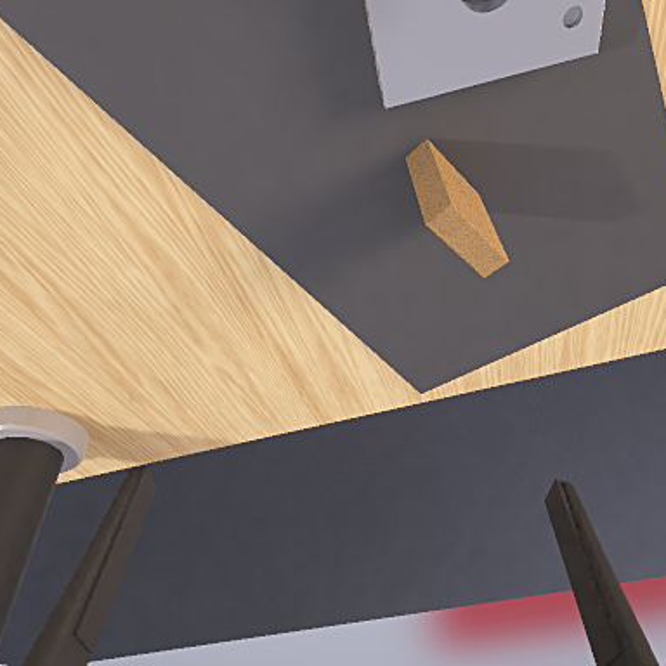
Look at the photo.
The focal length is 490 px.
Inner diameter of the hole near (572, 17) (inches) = 0.3
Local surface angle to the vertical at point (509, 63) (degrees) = 90
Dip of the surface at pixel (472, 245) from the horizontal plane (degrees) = 0
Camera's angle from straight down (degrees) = 48
